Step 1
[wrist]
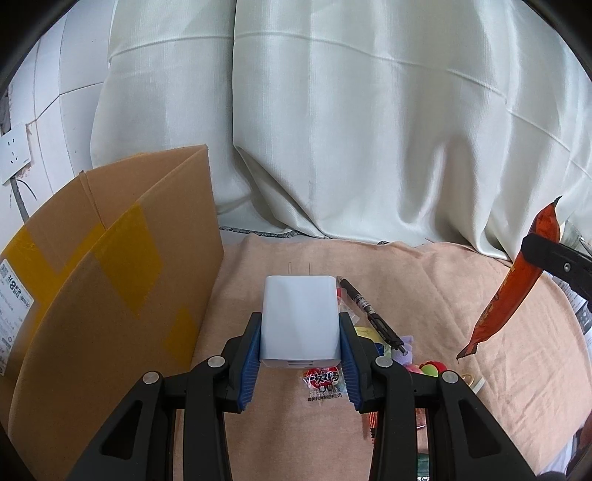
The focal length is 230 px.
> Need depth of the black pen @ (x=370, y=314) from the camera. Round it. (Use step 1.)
Roughly 9 inches from the viewpoint.
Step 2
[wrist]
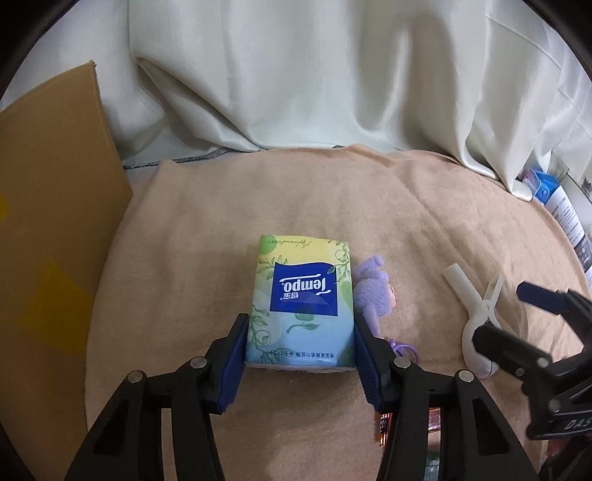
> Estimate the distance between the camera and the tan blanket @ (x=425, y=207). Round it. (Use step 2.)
Estimated at 8 inches.
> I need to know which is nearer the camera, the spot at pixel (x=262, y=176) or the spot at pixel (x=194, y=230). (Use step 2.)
The closer one is the spot at pixel (x=194, y=230).
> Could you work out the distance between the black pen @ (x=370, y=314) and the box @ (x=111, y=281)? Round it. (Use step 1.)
~9 inches
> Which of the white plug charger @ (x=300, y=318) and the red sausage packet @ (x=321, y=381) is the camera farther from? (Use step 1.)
The red sausage packet, it's more distant.
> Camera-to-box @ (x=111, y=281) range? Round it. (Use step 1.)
Depth: 4 inches.
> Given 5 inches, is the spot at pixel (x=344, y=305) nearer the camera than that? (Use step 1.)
No
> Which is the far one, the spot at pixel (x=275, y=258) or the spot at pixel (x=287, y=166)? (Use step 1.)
The spot at pixel (x=275, y=258) sits farther back.
